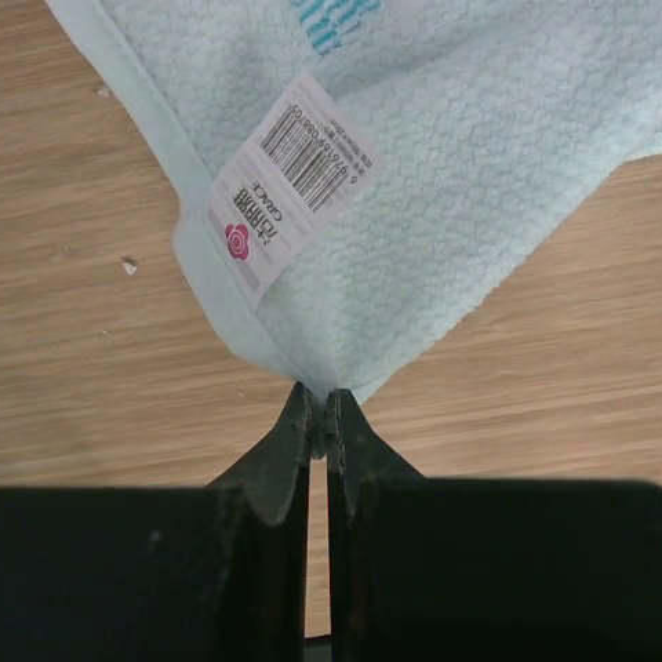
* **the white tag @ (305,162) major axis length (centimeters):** 5
